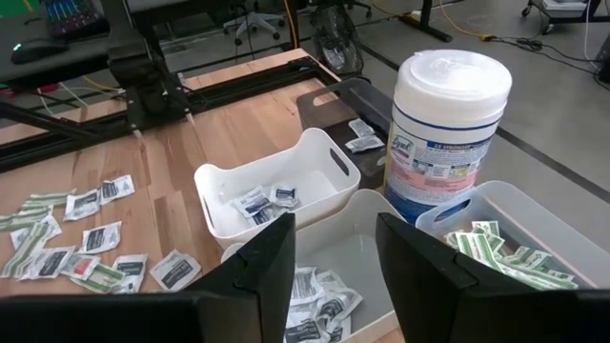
Operator: Does the tall white canister near x=454, y=82 have a width below 2.7 inches?
A) Yes B) No
Robot: B
Operator: Moving the tall white canister near x=454, y=82 toward the green-and-white strip packet near x=107, y=277: is that a move to the left or to the right in this view?
A) right B) left
Robot: B
Operator: In the image, to move the green-and-white strip packet near x=107, y=277 to the tall white canister near x=454, y=82, is the direction down or up?
A) up B) down
Robot: A
